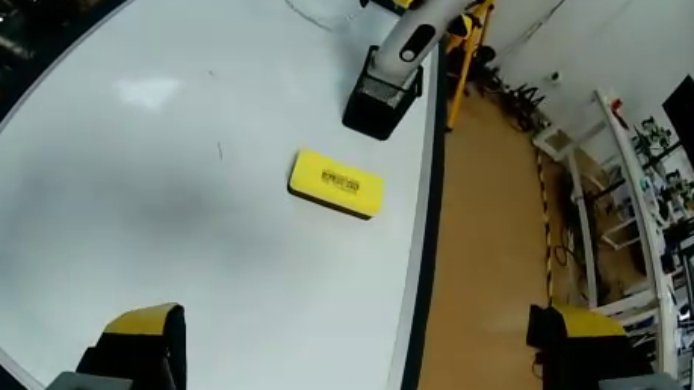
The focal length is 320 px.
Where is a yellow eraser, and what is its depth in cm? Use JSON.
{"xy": [321, 180], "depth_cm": 35.1}
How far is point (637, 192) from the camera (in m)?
1.256
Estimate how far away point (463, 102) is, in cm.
213.9
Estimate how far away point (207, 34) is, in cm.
41.8
